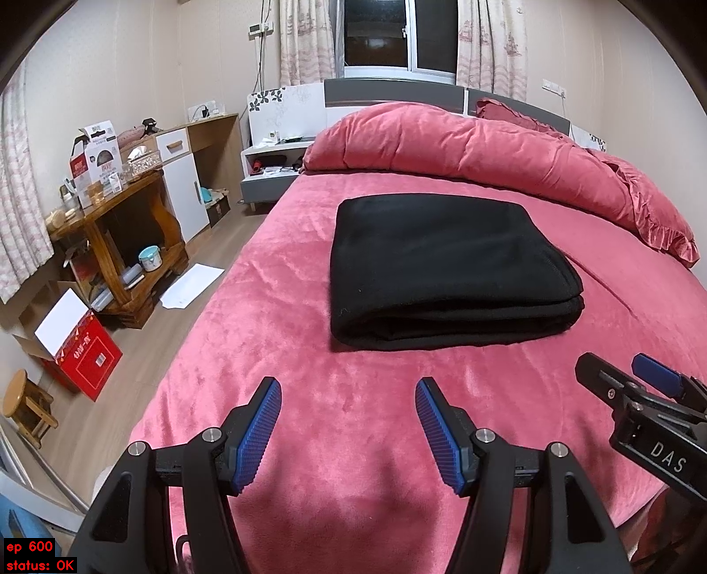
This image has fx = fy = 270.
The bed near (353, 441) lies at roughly 19 cm from the camera.
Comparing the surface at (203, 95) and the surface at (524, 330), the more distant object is the surface at (203, 95).
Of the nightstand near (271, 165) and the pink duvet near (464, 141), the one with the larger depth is the nightstand.
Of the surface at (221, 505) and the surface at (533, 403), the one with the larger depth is the surface at (533, 403).
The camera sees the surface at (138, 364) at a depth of 78 cm.
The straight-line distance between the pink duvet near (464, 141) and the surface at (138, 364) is 130 cm.
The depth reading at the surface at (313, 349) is 26 cm.
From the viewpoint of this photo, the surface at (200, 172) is 182 cm away.
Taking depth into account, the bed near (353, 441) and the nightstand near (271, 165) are 188 cm apart.
